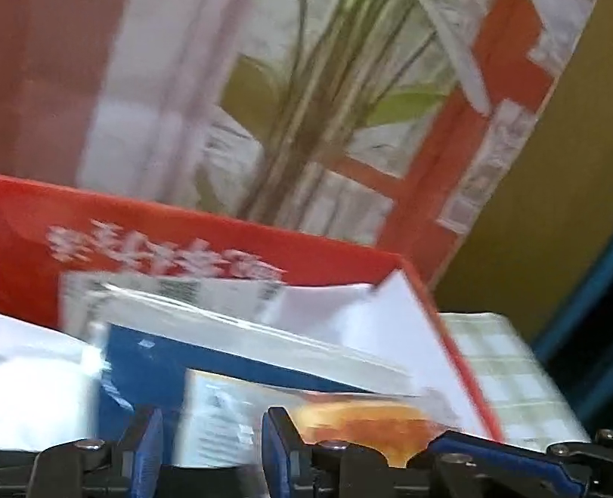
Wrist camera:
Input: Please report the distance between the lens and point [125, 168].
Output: Approximately 17.8 in.
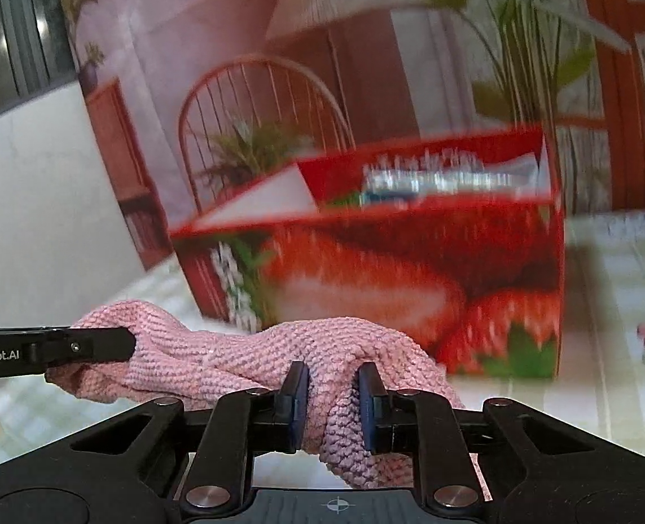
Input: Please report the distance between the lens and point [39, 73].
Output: Approximately 41.6 in.
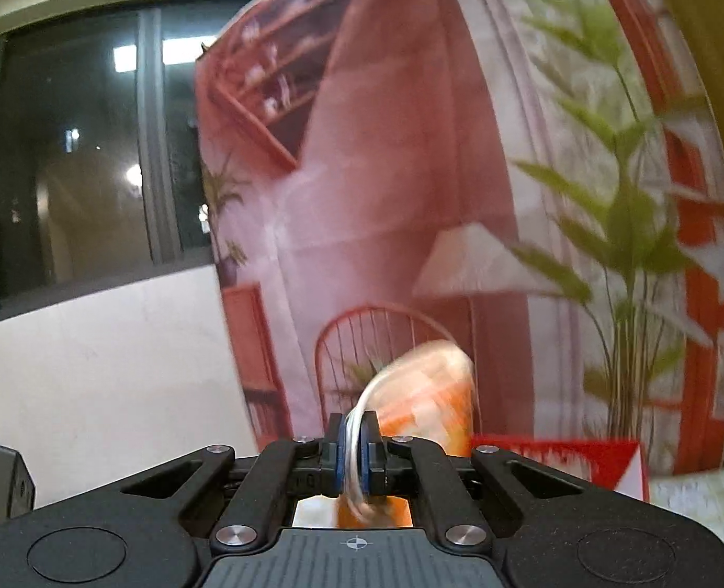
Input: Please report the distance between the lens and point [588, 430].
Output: Approximately 22.5 in.
